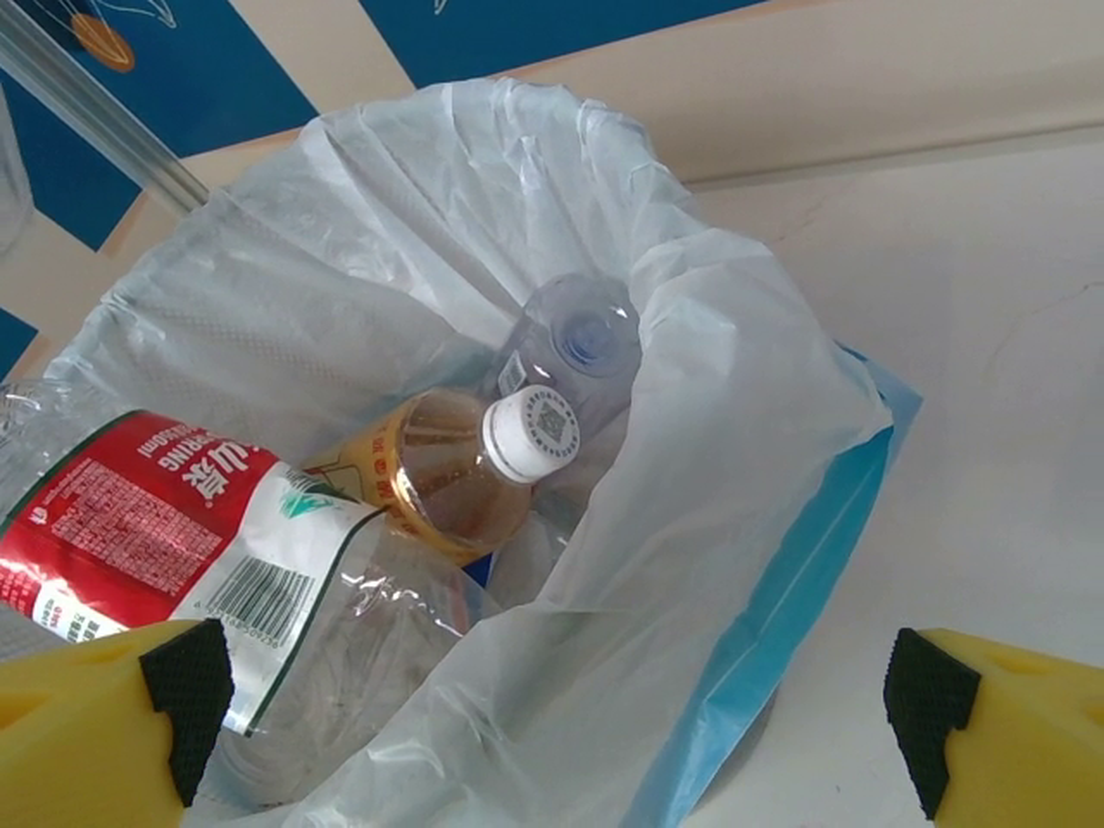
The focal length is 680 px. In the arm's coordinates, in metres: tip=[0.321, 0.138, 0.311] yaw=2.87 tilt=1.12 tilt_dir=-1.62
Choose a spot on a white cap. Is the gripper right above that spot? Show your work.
White cap: pixel (532, 433)
Spot straight below the gripper: (815, 816)
Error right in the image ≈ -0.045 m
Error up in the image ≈ 0.095 m
Image right, in the arm's axes = (cos(yaw), sin(yaw)) = (cos(2.87), sin(2.87)) = (-0.963, 0.268)
Image up, in the arm's axes = (-sin(yaw), cos(yaw)) = (-0.268, -0.963)
Move = error right * image right + error up * image up = -0.045 * (-0.963, 0.268) + 0.095 * (-0.268, -0.963) = (0.018, -0.104) m
Target = tip + move = (0.321, 0.138) + (0.018, -0.104) = (0.339, 0.034) m
Distance to move = sqrt(0.018^2 + (-0.104)^2) = 0.106 m
Lined up (within 0.02 m)? 0.106 >= 0.02, so no
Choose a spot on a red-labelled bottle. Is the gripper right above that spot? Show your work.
Red-labelled bottle: pixel (159, 532)
Spot straight below the gripper: (815, 816)
Error right in the image ≈ -0.152 m
Error up in the image ≈ 0.060 m
Image right, in the arm's axes = (cos(yaw), sin(yaw)) = (cos(2.87), sin(2.87)) = (-0.963, 0.268)
Image up, in the arm's axes = (-sin(yaw), cos(yaw)) = (-0.268, -0.963)
Move = error right * image right + error up * image up = -0.152 * (-0.963, 0.268) + 0.060 * (-0.268, -0.963) = (0.130, -0.099) m
Target = tip + move = (0.321, 0.138) + (0.130, -0.099) = (0.451, 0.039) m
Distance to move = sqrt(0.130^2 + (-0.099)^2) = 0.163 m
Lined up (within 0.02 m)? 0.163 >= 0.02, so no
